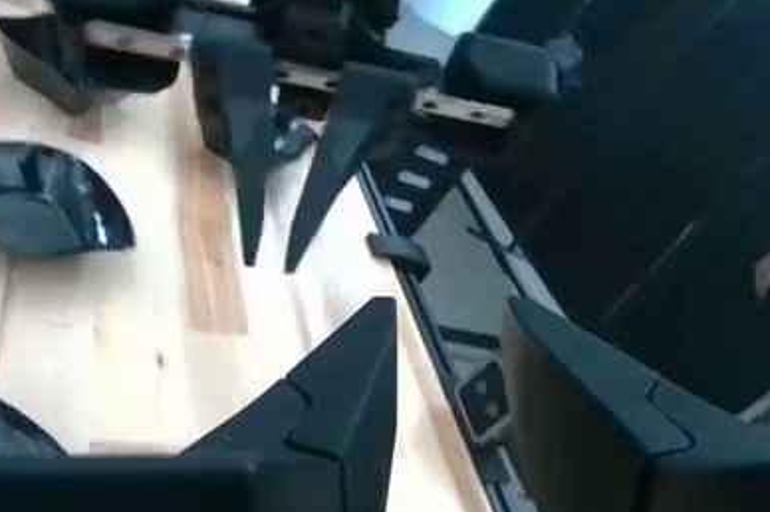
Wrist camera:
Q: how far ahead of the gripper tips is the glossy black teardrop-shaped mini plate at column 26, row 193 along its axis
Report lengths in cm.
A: 23.4
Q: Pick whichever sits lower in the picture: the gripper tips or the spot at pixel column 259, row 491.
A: the spot at pixel column 259, row 491
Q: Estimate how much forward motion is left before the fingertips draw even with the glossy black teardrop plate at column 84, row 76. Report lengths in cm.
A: 17.4
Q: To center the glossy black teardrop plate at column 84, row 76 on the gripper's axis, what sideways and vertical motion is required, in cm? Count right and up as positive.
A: [-14.1, +2.0]
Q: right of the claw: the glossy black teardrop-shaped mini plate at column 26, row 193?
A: nope
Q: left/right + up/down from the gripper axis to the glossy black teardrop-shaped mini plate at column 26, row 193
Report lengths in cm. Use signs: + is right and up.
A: [-21.1, -5.0]
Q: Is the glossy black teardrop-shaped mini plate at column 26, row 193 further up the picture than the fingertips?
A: yep
